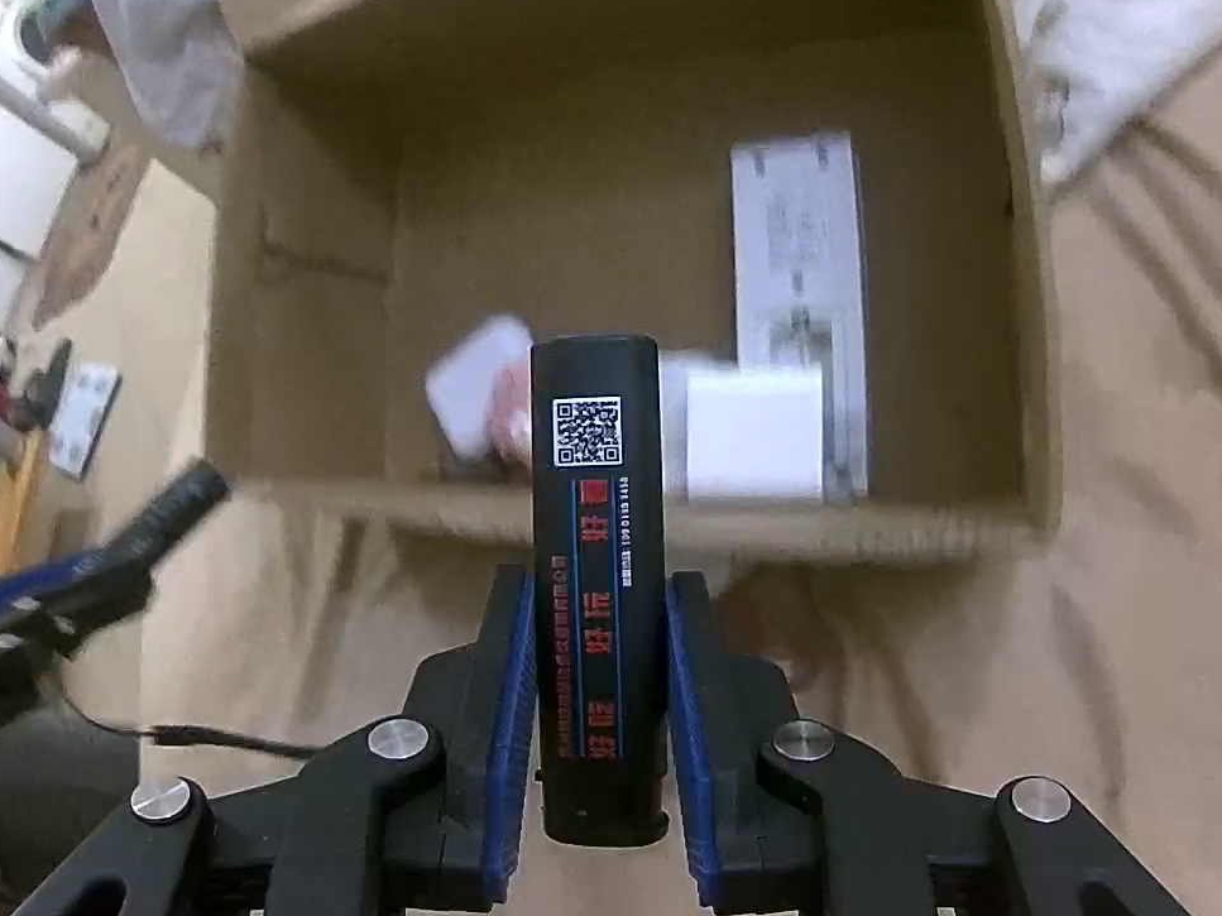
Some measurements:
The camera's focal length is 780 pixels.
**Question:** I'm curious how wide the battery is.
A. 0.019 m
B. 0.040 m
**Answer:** A

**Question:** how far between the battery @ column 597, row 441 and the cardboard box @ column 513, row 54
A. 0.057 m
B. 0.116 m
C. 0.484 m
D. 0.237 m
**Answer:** D

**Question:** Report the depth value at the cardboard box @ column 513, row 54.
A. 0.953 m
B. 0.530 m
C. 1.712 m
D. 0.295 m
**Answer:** D

